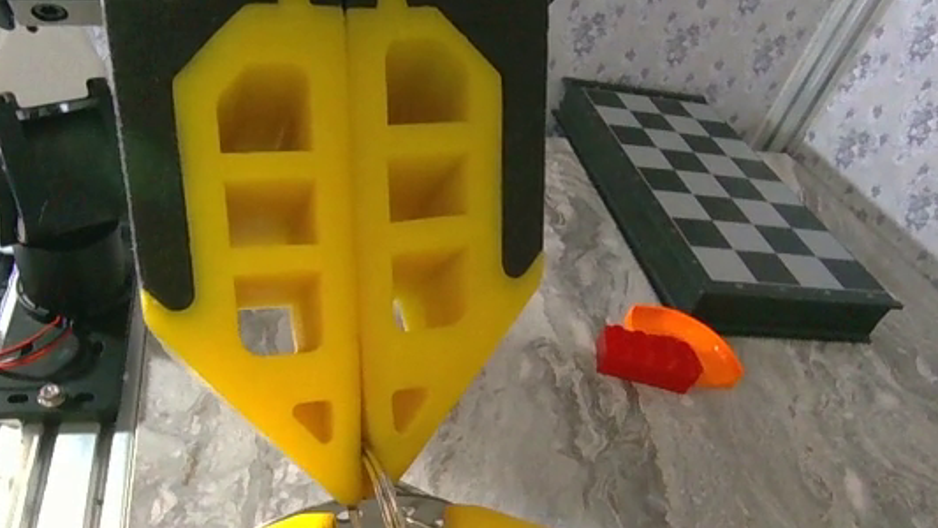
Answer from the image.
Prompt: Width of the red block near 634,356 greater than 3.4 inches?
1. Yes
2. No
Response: 2. No

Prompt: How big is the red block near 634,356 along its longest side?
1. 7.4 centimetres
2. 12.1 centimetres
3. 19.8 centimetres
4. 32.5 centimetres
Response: 1. 7.4 centimetres

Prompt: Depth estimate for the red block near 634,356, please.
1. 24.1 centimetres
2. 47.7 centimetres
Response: 2. 47.7 centimetres

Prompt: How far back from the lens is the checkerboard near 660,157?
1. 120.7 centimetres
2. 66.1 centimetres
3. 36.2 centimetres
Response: 2. 66.1 centimetres

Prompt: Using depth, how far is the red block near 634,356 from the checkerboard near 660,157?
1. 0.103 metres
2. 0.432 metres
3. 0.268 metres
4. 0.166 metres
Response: 3. 0.268 metres

